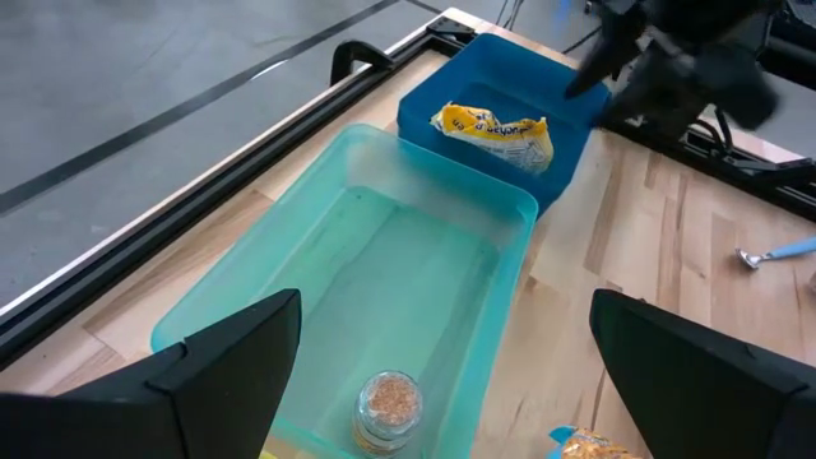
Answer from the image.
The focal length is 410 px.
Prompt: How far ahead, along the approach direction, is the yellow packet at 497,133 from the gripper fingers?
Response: Close to 291 millimeters.

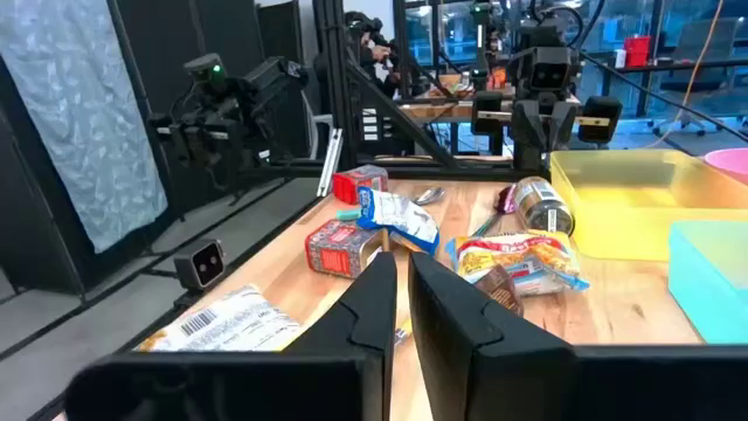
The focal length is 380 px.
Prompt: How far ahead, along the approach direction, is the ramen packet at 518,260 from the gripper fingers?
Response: Close to 225 millimeters.

